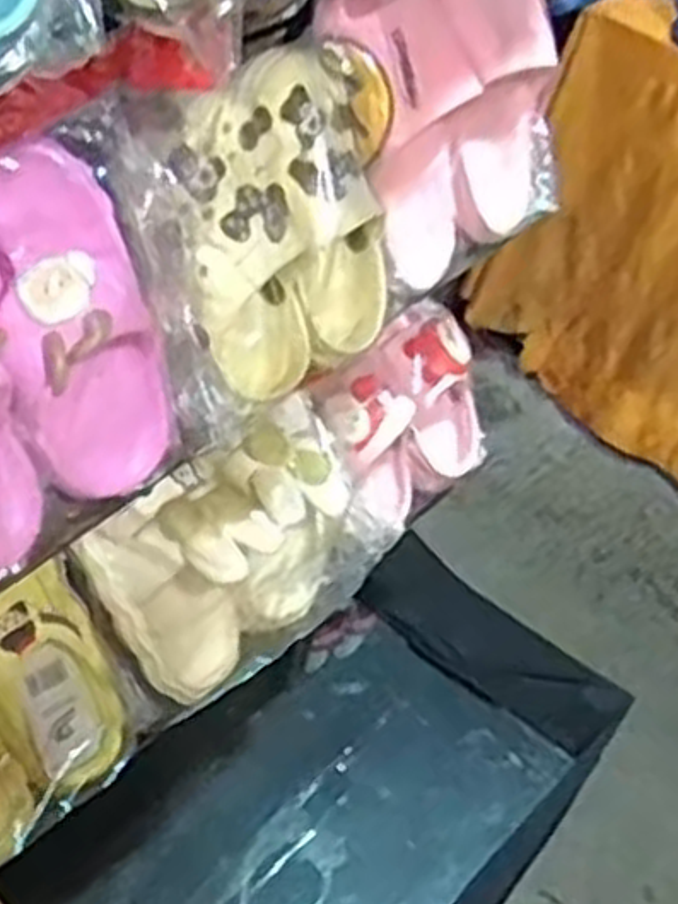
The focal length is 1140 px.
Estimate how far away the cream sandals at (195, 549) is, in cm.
74.2
